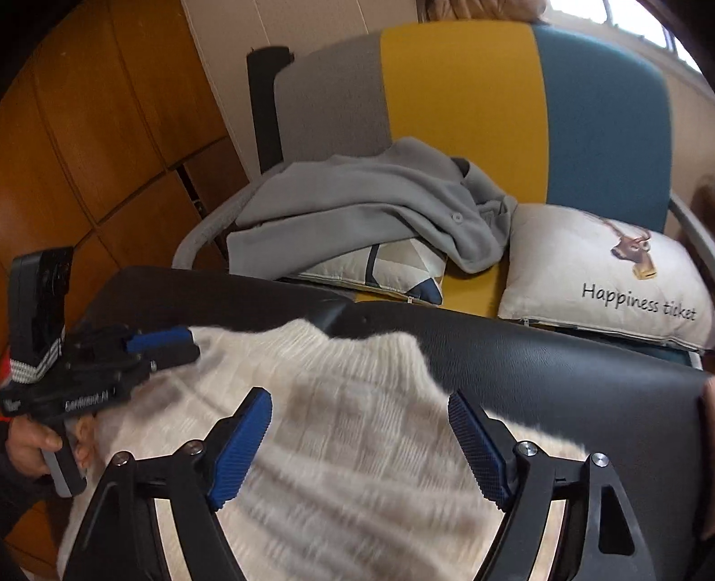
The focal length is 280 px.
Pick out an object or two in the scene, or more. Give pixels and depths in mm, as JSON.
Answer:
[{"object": "crumpled grey garment", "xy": [359, 206], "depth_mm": 494}]

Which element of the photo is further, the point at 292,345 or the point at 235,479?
the point at 292,345

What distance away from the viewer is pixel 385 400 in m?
0.164

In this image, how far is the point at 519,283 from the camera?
390mm

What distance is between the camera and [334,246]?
50.3 cm

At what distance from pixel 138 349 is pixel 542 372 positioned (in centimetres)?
32.4

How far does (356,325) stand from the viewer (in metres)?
0.249

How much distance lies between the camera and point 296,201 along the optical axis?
0.571 metres

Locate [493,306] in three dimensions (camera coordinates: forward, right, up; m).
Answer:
(0.453, 0.240, -0.024)

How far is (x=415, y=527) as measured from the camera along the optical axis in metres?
0.104

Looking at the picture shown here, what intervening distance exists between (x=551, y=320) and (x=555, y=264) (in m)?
0.090

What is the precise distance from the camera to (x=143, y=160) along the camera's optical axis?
2.404 feet

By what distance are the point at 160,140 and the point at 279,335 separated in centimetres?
108.8

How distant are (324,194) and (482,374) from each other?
46.9 centimetres

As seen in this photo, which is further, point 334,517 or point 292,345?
point 292,345

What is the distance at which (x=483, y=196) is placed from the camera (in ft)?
1.679

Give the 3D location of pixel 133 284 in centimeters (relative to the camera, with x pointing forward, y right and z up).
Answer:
(48.7, -50.8, 2.8)

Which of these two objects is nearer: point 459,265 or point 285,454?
point 285,454
